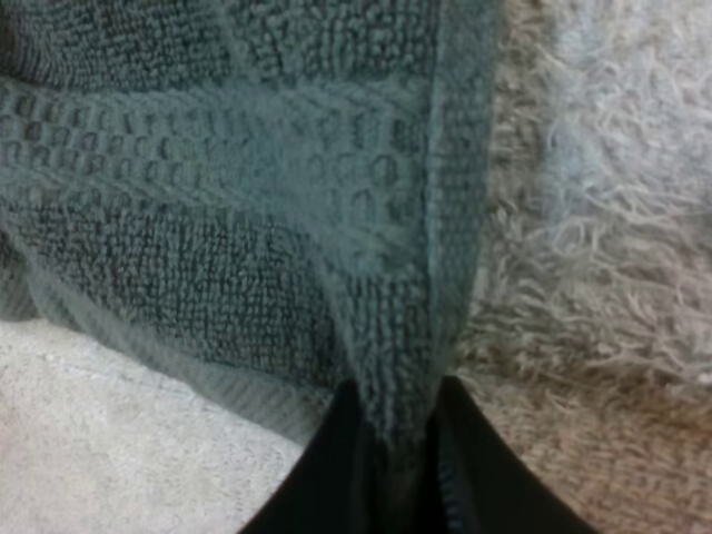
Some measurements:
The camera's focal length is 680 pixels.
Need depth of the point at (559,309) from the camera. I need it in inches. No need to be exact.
approximately 4 in
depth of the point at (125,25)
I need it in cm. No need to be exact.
approximately 13 cm
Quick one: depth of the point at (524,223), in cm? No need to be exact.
approximately 11 cm
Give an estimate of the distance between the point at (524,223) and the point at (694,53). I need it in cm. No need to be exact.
approximately 3 cm
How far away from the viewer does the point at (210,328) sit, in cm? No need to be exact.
approximately 14 cm
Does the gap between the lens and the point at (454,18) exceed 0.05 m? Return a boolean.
true
